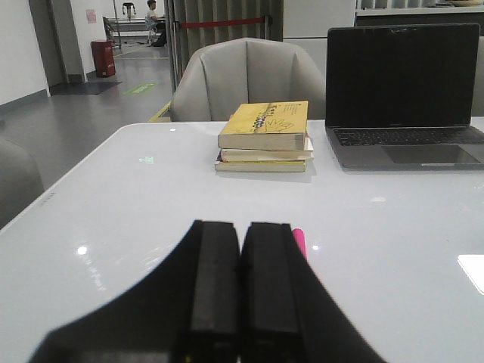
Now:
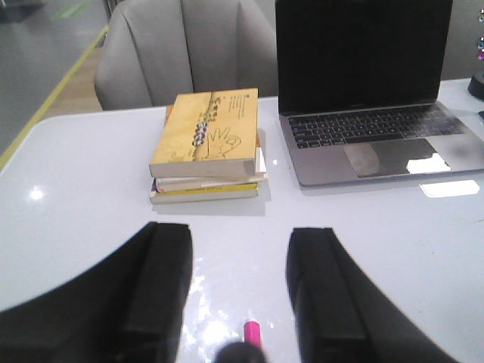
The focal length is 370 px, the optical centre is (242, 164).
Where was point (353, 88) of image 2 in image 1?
[392, 108]
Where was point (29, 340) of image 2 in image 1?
on the gripper
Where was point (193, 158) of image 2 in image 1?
[253, 132]
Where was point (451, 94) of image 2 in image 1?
[481, 123]
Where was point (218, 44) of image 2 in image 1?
[274, 87]
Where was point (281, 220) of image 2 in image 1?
[325, 187]
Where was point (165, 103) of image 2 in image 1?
hidden
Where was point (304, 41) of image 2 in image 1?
[350, 65]
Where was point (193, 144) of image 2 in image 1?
[254, 126]
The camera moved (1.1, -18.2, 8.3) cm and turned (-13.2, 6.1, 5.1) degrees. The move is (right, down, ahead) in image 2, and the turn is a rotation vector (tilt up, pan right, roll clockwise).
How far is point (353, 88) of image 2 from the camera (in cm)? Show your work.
In image 1: (392, 108)
Lens distortion: small
Without the rotation = (392, 108) rotated by (13.2, -6.1, -5.1) degrees = (347, 8)
Parallax in y = 8 − 88 = -80 px
Pixels from centre = 8 − 164 = -156 px
Depth = (focal length × move down − pixels from centre × move ahead) ÷ parallax = (370 × (-18.2) − (-156) × 8.3) ÷ (-80) = (-6734 − (-1294.8)) ÷ (-80) = -5439.2 ÷ (-80) = 68.0 cm
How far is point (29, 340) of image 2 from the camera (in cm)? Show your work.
In image 1: it moves with the camera, so can't triangulate
Depth by eye ≈ 6.0 cm
